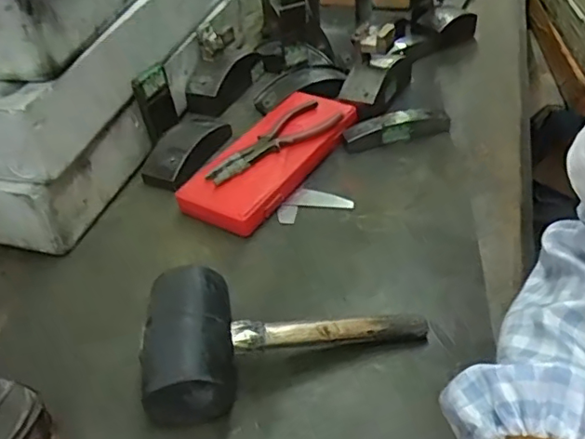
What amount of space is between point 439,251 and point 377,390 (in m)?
0.18

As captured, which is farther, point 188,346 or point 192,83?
point 192,83

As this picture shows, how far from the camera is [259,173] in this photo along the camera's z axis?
654mm

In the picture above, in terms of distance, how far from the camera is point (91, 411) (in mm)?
469

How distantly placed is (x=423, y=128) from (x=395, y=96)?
0.339ft

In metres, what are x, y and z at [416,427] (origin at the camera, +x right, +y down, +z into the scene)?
(0.095, 0.160, 0.437)

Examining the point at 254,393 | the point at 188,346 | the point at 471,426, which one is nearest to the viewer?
the point at 471,426

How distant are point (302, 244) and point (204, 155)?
0.19 m

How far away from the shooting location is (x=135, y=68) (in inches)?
27.54

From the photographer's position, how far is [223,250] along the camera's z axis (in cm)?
60.4

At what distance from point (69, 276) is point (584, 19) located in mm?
1117

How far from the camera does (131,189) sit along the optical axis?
0.70 metres

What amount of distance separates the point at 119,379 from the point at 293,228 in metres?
0.23

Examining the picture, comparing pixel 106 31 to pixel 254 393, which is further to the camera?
pixel 106 31

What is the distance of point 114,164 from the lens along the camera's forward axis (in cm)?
66.7

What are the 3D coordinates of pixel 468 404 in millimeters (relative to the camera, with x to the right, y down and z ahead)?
(94, 99, 304)

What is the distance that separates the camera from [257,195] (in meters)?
0.64

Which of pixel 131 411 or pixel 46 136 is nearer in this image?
pixel 131 411

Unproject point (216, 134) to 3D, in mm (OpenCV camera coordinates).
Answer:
(-97, -108, 731)

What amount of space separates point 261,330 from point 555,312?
0.23 metres

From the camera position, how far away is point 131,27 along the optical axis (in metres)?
0.67

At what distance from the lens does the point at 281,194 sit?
65.3cm

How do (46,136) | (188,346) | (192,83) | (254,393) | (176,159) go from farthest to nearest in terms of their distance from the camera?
(192,83), (176,159), (46,136), (254,393), (188,346)
